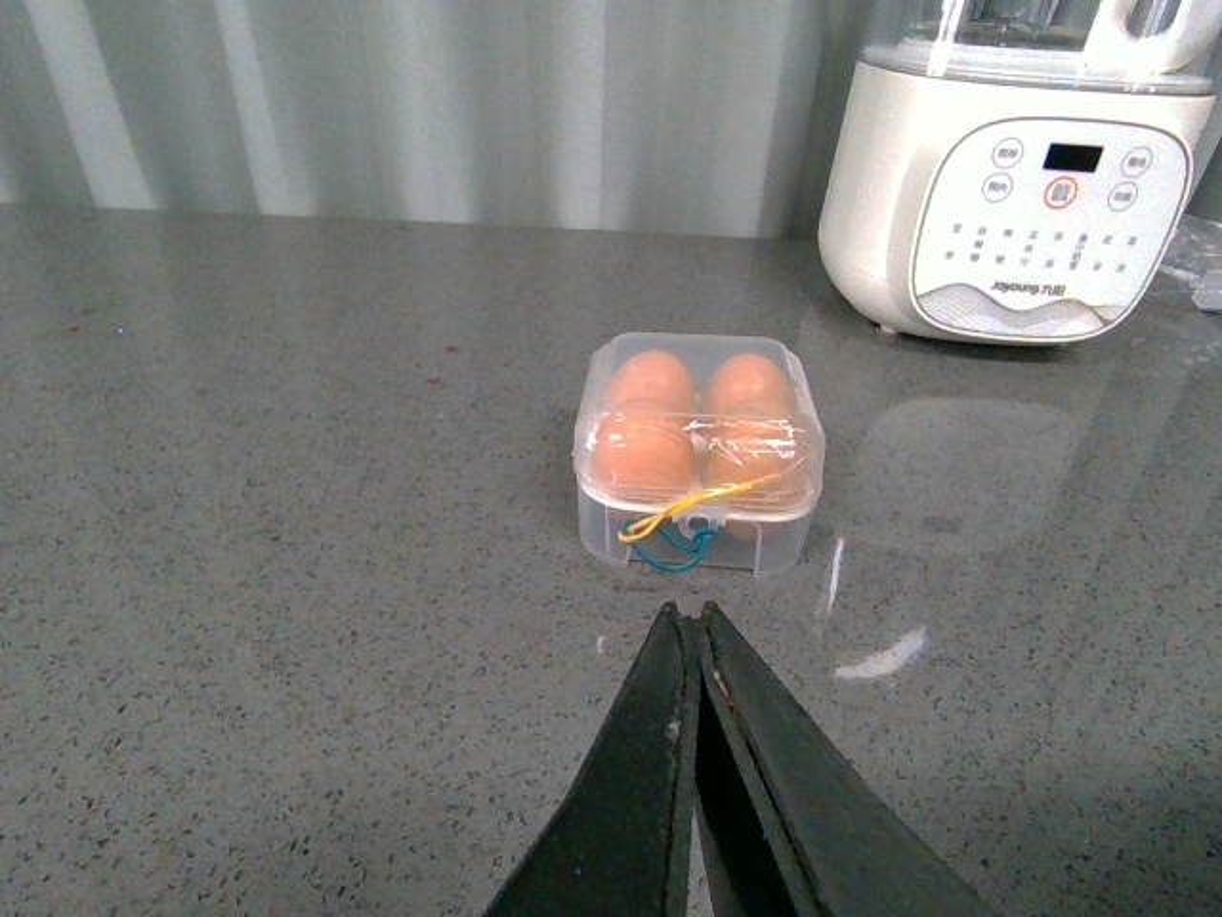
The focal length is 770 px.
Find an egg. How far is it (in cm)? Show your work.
Position in the image: (655, 373)
Edge pixels: (611, 377), (694, 384)
Size in the image = √((694 - 611)² + (384 - 377)²) = 83 px
True size ≈ 3.6 cm
Depth = focal length · true size / size in the image = 770 · 3.6 / 83 = 33.4 cm
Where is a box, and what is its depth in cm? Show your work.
Position in the image: (697, 421)
Edge pixels: (573, 443), (821, 461)
Size in the image = √((821 - 573)² + (461 - 443)²) = 249 px
True size ≈ 9.7 cm
Depth = focal length · true size / size in the image = 770 · 9.7 / 249 = 30.0 cm
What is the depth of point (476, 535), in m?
0.323
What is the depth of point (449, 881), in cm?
20.1
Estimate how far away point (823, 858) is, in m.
0.060
